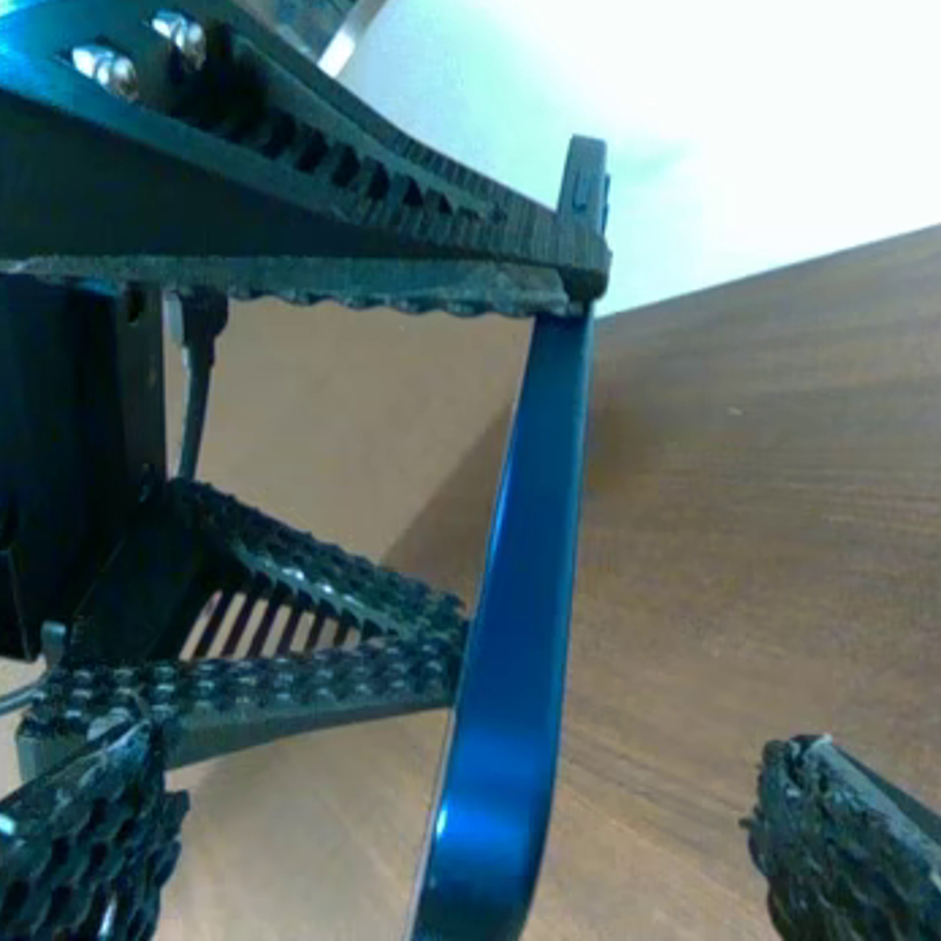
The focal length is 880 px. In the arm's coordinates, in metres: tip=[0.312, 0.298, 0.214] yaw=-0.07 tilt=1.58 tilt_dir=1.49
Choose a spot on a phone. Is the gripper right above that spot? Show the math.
Phone: at (527, 589)
Where the gripper would land: below the image
Gap right in the image ≈ 0.021 m
Gap up in the image ≈ -0.005 m (as if seen from straight overhead; perspective puts the point's pixel above the landing spot)
Image right, in the arm's axes = (cos(yaw), sin(yaw)) = (cos(-0.07), sin(-0.07)) = (0.998, -0.070)
Image up, in the arm's axes = (-sin(yaw), cos(yaw)) = (0.070, 0.998)
Move = gap right · image right + gap up · image up = 0.021 · (0.998, -0.070) + (-0.005) · (0.070, 0.998) = (0.021, -0.006) m
Goal = tip + move = (0.312, 0.298) + (0.021, -0.006) = (0.333, 0.292) m
Length of the move = √(0.021² + (-0.006)²) = 0.022 m
Lined up (within 0.02 m)? 0.022 ≥ 0.02, so no
